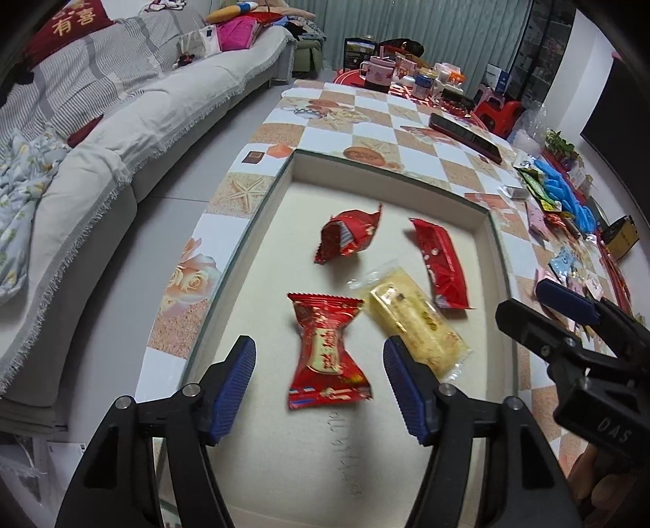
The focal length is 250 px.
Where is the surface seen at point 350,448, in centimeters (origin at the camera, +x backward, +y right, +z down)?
(-12.4, 1.9, 10.3)

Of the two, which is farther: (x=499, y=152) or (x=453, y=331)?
(x=499, y=152)

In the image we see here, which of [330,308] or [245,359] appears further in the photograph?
[330,308]

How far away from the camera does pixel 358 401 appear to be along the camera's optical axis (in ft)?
0.46

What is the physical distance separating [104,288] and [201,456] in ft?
3.24

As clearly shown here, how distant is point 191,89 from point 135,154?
429 millimetres

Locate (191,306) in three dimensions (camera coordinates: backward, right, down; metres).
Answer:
(-0.163, -0.092, 0.021)

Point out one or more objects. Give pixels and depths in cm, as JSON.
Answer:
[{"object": "shallow box", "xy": [493, 243], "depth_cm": 19.3}]

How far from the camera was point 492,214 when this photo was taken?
0.848 feet

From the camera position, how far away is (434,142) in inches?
13.08

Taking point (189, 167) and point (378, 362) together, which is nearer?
point (378, 362)

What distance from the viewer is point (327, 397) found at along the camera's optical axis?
0.13 metres

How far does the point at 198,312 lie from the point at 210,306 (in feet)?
0.14

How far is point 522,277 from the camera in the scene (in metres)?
0.21

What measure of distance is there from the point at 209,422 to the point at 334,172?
0.22 metres

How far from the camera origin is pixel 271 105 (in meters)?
1.45

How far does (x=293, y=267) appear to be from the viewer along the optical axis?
0.609ft

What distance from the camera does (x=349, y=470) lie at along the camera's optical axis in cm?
11.7
